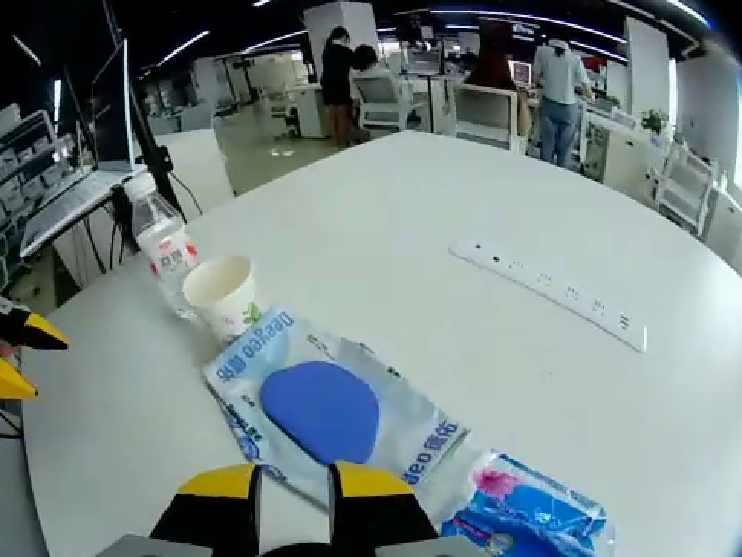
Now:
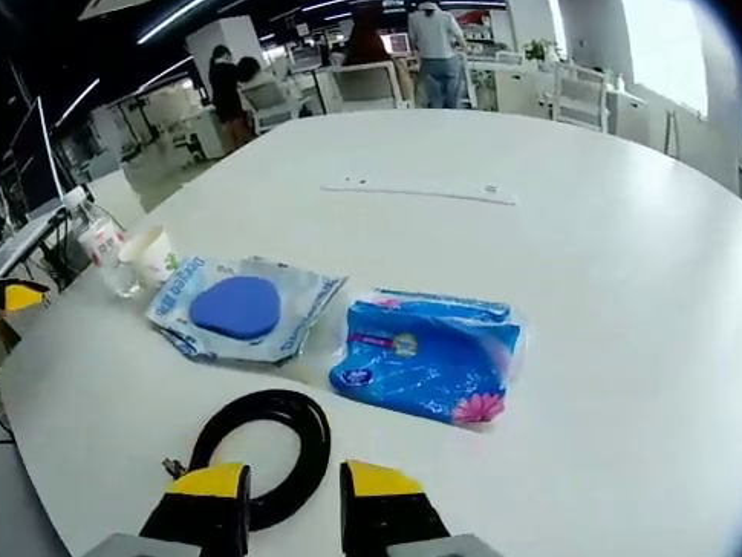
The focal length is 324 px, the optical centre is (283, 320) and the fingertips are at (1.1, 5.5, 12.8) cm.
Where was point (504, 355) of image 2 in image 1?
out of view
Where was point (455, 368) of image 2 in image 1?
out of view
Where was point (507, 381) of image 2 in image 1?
out of view
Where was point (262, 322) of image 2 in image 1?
[350, 450]
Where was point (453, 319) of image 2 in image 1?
[556, 533]
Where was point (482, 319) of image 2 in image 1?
[578, 529]
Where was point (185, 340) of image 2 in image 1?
[248, 433]
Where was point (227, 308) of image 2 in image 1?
[310, 408]
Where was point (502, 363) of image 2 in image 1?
out of view
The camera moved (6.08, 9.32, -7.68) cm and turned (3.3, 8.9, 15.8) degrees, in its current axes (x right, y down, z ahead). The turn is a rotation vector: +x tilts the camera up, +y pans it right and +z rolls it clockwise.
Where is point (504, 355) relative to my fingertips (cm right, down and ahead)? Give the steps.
Same point in image 1: out of view, so can't triangulate
Estimated depth ≈ 17.9 cm
Right of the camera ≈ 14.7 cm
Down from the camera ≈ 2.3 cm
From the fingertips = (right, down, depth) − fingertips = (14.7, 2.3, 17.9) − (1.1, 5.5, 12.8) = (13.6, -3.2, 5.1) cm
Between the fingers? no
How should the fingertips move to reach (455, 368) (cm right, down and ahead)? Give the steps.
Same point in image 1: out of view, so can't triangulate
Estimated depth ≈ 20.1 cm
Right of the camera ≈ 11.9 cm
Down from the camera ≈ 3.3 cm
From the fingertips = (right, down, depth) − fingertips = (11.9, 3.3, 20.1) − (1.1, 5.5, 12.8) = (10.8, -2.2, 7.3) cm
Between the fingers? no
